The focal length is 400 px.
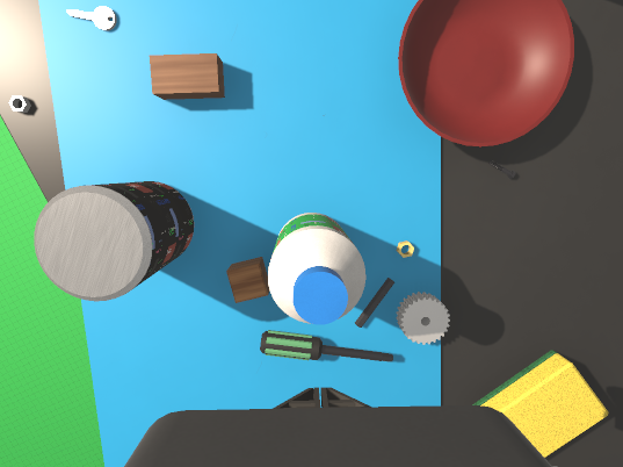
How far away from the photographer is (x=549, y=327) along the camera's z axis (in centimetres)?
37.9

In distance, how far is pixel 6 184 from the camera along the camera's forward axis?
0.979 metres

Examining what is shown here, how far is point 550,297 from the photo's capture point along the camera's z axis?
0.375 meters

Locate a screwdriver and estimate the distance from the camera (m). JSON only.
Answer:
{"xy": [311, 347], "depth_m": 0.351}

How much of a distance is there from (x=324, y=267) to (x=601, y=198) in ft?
0.954

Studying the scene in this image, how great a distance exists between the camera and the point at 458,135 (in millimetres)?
323

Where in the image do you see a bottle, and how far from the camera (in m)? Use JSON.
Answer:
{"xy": [318, 280], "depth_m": 0.214}

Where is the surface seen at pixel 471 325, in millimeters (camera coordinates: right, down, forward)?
(149, 86, 376)

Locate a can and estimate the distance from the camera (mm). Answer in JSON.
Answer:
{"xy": [110, 236], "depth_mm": 240}

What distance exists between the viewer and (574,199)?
0.361 m

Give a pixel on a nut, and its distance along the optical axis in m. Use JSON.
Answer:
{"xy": [407, 253], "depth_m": 0.356}

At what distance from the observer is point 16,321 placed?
103.6 cm

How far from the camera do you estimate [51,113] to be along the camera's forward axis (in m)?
0.334

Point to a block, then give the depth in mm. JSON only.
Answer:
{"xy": [248, 279], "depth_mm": 330}

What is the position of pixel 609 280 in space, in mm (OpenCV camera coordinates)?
(273, 43, 374)

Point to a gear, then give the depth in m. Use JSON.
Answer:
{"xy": [422, 317], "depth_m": 0.353}

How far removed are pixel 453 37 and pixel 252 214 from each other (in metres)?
0.223

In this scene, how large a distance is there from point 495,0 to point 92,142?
353mm

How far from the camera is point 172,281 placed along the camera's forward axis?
358 mm

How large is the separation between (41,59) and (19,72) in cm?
2.2
